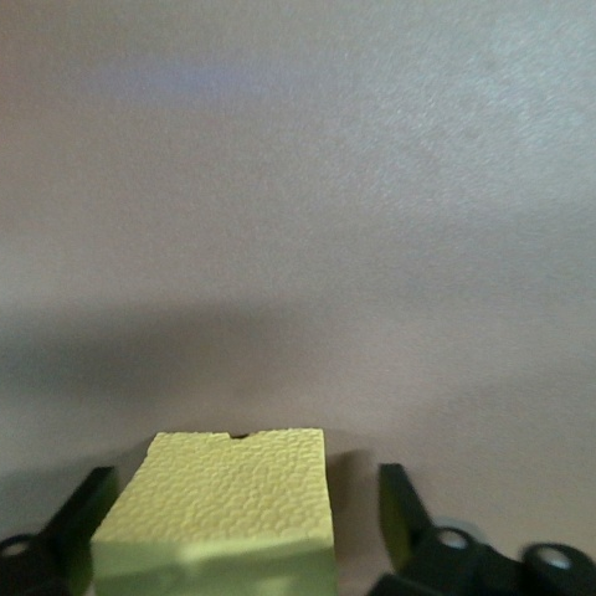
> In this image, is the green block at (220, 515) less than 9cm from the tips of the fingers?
yes
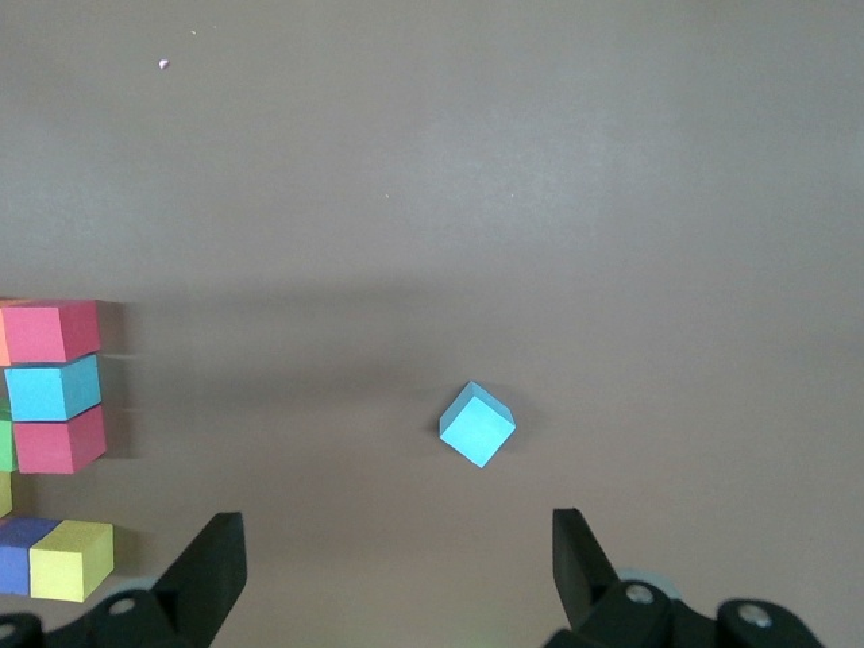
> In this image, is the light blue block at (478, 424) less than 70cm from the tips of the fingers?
yes
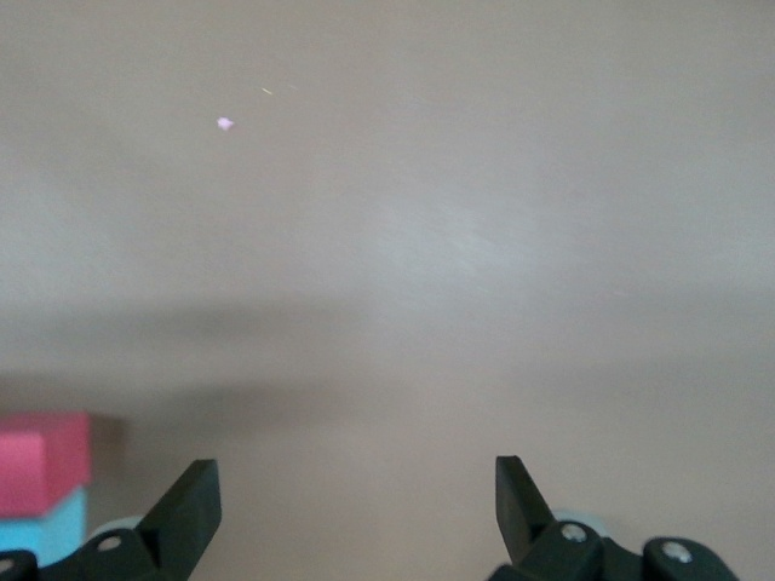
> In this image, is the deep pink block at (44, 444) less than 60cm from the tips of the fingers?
yes
